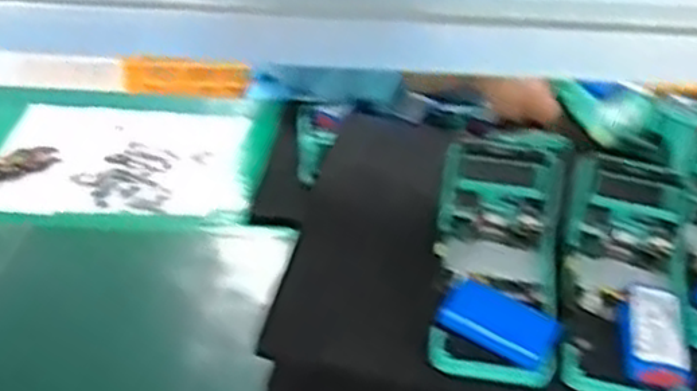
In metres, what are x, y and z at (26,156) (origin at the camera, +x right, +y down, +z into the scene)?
(-0.325, -0.040, 0.932)

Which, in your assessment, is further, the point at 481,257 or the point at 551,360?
the point at 481,257

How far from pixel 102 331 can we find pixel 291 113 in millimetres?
347

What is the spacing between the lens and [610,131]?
0.851 meters

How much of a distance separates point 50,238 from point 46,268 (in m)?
0.038

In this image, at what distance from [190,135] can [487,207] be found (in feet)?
1.483

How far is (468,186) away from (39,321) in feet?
1.136

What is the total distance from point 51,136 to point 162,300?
30.1 centimetres

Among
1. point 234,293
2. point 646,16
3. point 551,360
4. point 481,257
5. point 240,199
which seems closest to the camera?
point 646,16

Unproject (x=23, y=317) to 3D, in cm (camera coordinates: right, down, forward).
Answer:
(-25.0, 9.3, 72.5)

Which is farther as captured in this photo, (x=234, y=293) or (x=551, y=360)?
(x=234, y=293)

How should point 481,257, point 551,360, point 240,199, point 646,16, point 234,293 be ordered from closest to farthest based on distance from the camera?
point 646,16, point 551,360, point 481,257, point 234,293, point 240,199

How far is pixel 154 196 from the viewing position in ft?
2.940

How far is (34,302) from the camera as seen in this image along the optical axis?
73.9cm

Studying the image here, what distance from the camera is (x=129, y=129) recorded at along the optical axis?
101.3 cm

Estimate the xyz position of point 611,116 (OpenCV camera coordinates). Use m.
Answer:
(0.243, -0.074, 0.856)

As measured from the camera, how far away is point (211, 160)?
3.127ft

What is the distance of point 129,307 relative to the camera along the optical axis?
76.8cm

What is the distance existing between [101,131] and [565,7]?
802 mm

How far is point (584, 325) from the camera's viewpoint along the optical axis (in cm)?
61.4

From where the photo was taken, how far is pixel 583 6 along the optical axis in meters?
0.265

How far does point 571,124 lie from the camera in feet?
2.926
